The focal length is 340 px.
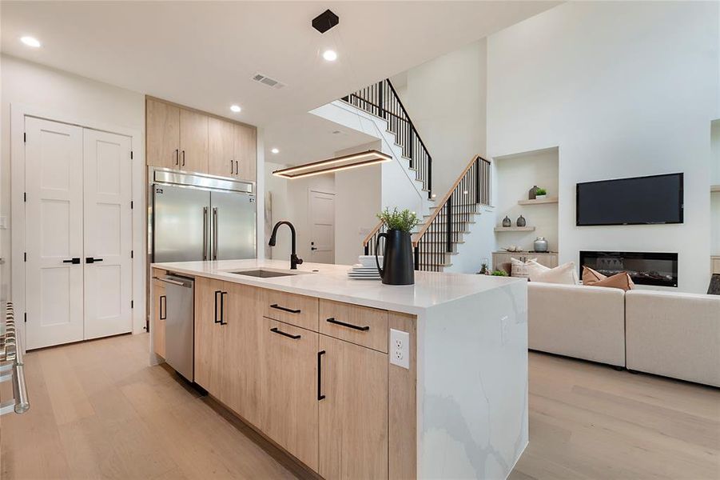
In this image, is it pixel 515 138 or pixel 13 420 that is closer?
pixel 13 420

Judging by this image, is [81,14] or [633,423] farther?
[81,14]

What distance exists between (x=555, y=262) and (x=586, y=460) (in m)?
5.20

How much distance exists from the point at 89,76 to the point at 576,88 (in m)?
7.27

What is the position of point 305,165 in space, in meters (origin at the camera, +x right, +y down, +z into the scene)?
(-0.48, -0.67, 3.03)

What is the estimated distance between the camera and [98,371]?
284 centimetres

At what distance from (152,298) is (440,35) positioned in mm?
3357

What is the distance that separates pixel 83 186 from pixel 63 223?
427 millimetres

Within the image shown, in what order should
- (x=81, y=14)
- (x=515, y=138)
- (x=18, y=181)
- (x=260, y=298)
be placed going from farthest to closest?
(x=515, y=138), (x=18, y=181), (x=81, y=14), (x=260, y=298)

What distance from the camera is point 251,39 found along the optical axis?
293 centimetres

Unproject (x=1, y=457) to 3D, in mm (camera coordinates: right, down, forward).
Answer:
(-1800, 1091, 1705)

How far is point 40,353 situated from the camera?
3.28m

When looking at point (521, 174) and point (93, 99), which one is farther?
point (521, 174)

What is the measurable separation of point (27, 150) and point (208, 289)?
2716mm

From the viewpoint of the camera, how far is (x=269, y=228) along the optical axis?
27.7 feet

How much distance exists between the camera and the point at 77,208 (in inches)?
140

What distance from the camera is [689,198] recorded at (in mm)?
5070

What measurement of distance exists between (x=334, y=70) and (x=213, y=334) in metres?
2.78

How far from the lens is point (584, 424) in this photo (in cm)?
203

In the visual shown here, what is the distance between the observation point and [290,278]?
1917 millimetres

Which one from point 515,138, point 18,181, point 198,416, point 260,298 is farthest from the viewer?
point 515,138

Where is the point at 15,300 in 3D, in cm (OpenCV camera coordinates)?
(-326, 57, 321)

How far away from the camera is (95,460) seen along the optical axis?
1710mm
